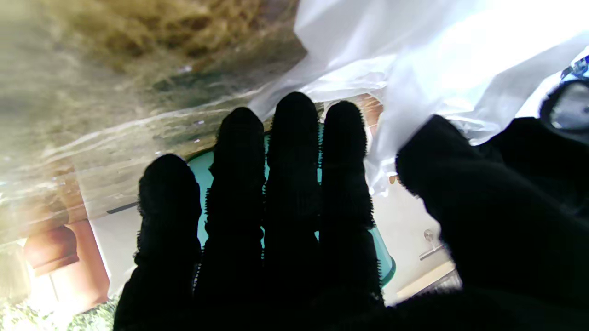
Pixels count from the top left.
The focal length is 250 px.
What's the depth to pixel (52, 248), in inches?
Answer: 17.0 inches
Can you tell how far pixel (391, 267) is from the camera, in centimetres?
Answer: 21.4 centimetres
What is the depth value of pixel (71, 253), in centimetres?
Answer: 44.2 centimetres
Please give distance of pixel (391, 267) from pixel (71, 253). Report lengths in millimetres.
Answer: 530 millimetres
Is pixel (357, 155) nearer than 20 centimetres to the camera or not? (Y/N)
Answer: Y
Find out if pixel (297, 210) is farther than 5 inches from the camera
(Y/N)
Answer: N
